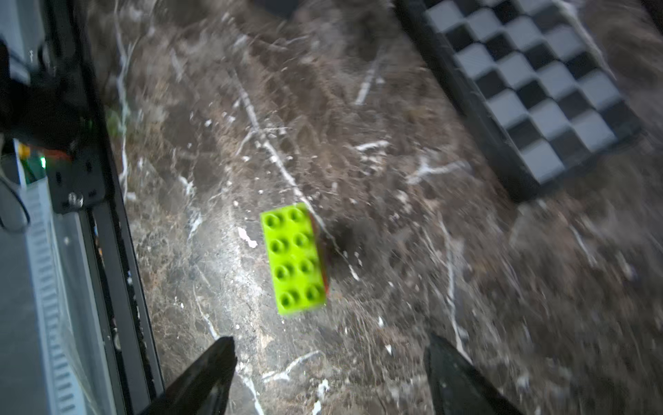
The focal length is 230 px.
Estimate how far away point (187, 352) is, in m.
0.269
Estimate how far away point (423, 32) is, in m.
0.274
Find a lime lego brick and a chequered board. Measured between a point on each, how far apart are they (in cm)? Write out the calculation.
Lime lego brick: pixel (295, 265), depth ~ 15.0 cm
Chequered board: pixel (553, 102), depth ~ 25.5 cm
Difference across the image ~ 30.6 cm
Depth difference = 25.5 - 15.0 = 10.5 cm
Total distance = sqrt(difference across the image**2 + depth difference**2) = sqrt(30.6**2 + 10.5**2) = 32.4 cm
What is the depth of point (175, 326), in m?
0.274
